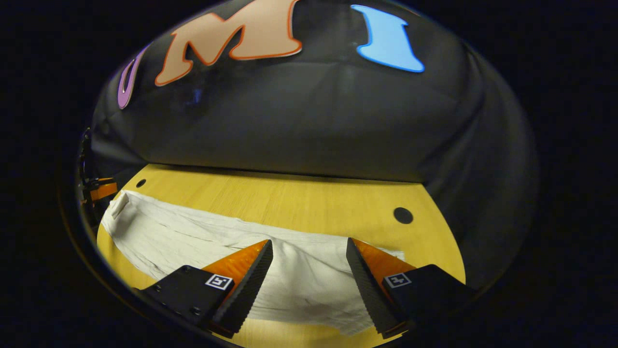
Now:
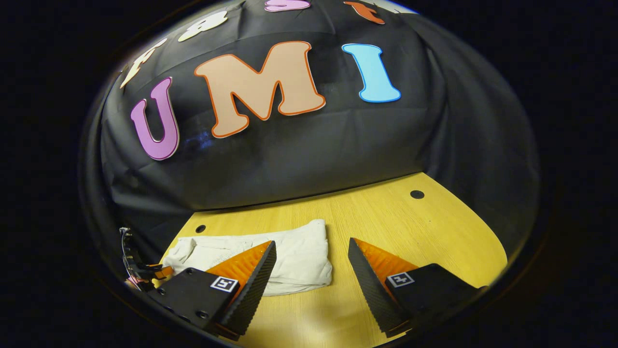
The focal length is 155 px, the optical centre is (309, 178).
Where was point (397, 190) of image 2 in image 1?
[377, 199]
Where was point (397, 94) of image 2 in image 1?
[418, 67]
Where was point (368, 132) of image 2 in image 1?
[357, 100]
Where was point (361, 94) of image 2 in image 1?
[361, 48]
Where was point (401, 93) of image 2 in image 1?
[426, 68]
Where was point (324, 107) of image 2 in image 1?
[298, 54]
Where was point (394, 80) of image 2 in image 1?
[418, 52]
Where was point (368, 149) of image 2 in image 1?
[350, 125]
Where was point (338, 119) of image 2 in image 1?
[313, 70]
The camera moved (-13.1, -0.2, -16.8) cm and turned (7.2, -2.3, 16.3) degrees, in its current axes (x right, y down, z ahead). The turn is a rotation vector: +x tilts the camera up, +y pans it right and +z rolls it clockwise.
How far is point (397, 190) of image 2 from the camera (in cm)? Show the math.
Same point in image 1: (377, 199)
Lens distortion: too large to triangulate
Estimated depth: about 53.3 cm
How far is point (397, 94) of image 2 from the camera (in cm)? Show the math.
Same point in image 1: (418, 67)
Lens distortion: too large to triangulate
Estimated depth: about 40.1 cm
